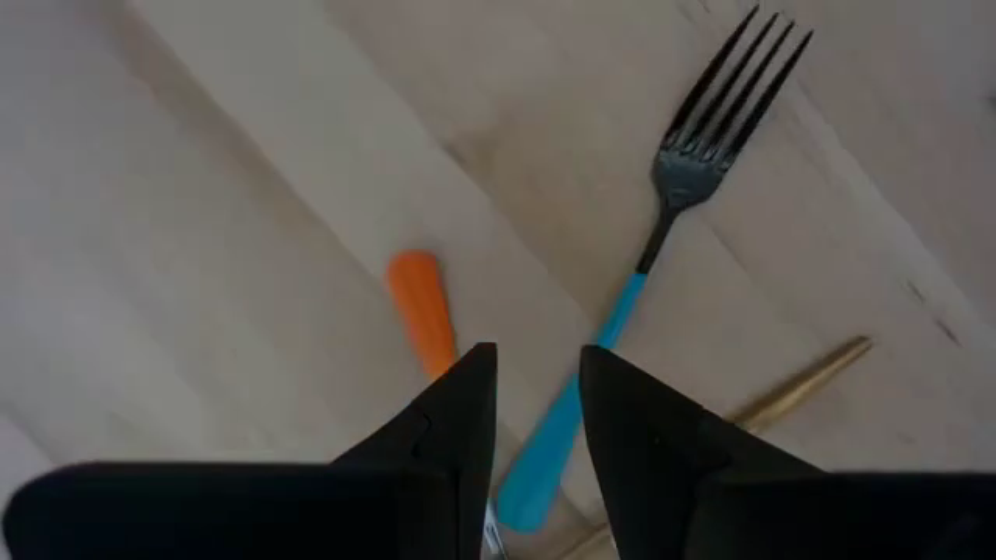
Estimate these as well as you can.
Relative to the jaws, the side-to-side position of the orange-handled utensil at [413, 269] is 3.9 centimetres to the left.
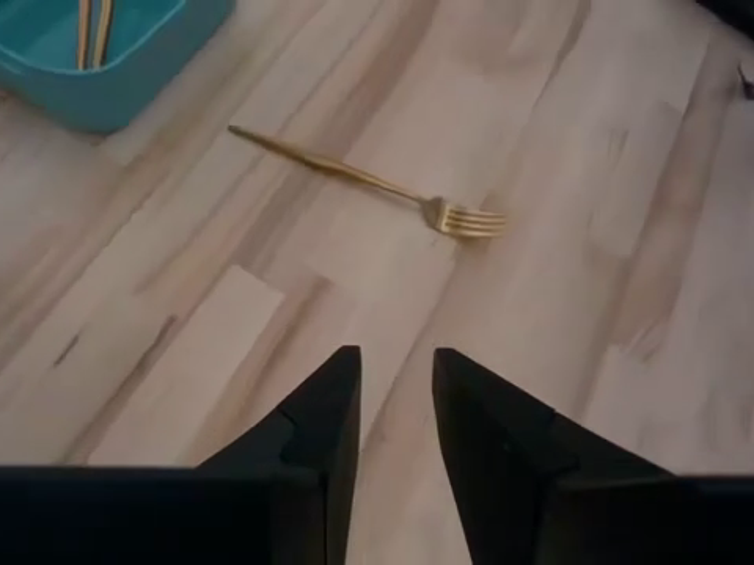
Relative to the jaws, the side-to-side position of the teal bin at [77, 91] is 16.9 centimetres to the left.
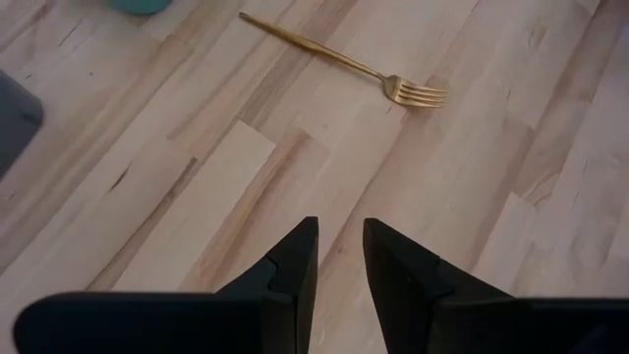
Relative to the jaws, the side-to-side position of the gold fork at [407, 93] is 8.1 centimetres to the right.
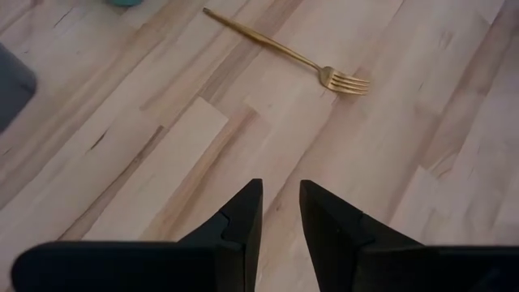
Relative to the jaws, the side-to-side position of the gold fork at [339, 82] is 8.6 centimetres to the right.
